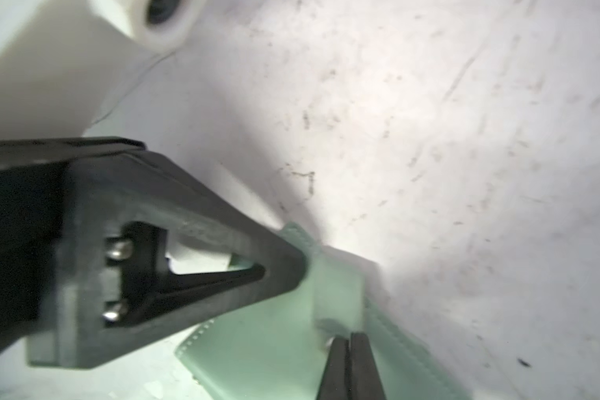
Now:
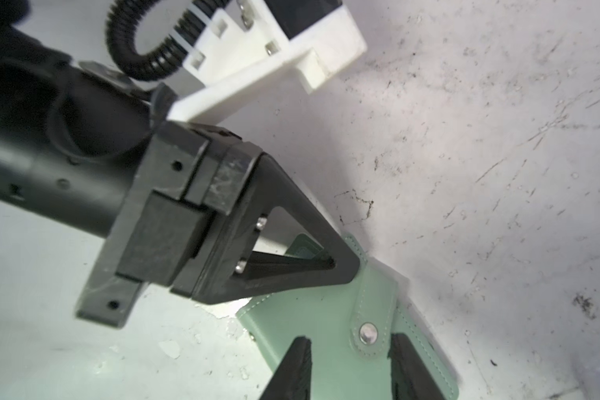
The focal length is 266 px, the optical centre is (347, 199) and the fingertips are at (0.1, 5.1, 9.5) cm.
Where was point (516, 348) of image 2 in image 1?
[558, 336]
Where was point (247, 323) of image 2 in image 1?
[188, 365]
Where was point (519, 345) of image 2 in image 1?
[562, 330]
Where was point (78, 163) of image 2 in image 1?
out of view
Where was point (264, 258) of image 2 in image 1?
[183, 283]
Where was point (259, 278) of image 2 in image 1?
[156, 317]
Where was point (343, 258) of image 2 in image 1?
[274, 260]
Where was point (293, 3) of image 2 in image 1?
out of view
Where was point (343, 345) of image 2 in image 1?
[307, 368]
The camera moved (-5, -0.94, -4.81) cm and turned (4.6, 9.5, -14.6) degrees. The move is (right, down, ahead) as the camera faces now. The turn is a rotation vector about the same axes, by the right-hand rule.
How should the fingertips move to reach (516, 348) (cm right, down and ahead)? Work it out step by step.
Match in image 1: (558, 336)
Lens distortion: small
Corrected for the turn = (558, 336) rotated by (-4.6, -9.5, 14.6) degrees = (463, 391)
Parallax in x = 463 − 516 = -53 px
Pixels from centre = 463 − 347 = 116 px
Depth = (focal length × move right − pixels from centre × move ahead) ÷ parallax = (266 × (-5) − 116 × (-4.81)) ÷ (-53) = (-1330 − (-557.96)) ÷ (-53) = -772.04 ÷ (-53) = 14.6 cm
Right of the camera ≈ 9.3 cm
Down from the camera ≈ 7.7 cm
Offset = (right, down, depth) − fingertips = (9.3, 7.7, 14.6) − (0.1, 5.1, 9.5) = (9.2, 2.6, 5.1) cm
Between the fingers? no
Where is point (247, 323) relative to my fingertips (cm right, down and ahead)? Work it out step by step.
Match in image 1: (188, 365)
Lens distortion: small
Corrected for the turn = (188, 365) rotated by (-4.6, -9.5, 14.6) degrees = (60, 361)
Parallax in x = 60 − 247 = -187 px
Pixels from centre = 60 − 347 = -287 px
Depth = (focal length × move right − pixels from centre × move ahead) ÷ parallax = (266 × (-5) − (-287) × (-4.81)) ÷ (-187) = (-1330 − 1380.47) ÷ (-187) = -2710.47 ÷ (-187) = 14.5 cm
Right of the camera ≈ -5.4 cm
Down from the camera ≈ 6.3 cm
Offset = (right, down, depth) − fingertips = (-5.4, 6.3, 14.5) − (0.1, 5.1, 9.5) = (-5.5, 1.2, 5.0) cm
Between the fingers? no
